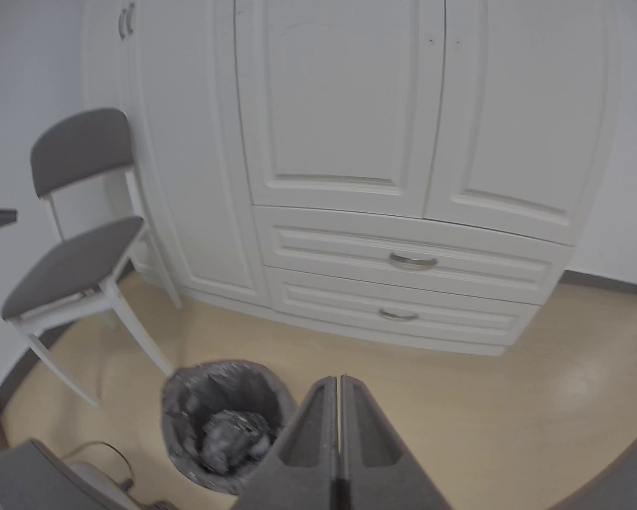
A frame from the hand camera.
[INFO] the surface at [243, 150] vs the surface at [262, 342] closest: The surface at [243, 150]
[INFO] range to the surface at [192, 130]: 47.9 centimetres
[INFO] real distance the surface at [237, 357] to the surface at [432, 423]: 61.6 centimetres
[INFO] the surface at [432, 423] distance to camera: 45.3 centimetres
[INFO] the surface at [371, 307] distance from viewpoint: 60.6 centimetres
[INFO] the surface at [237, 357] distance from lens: 67.1 centimetres
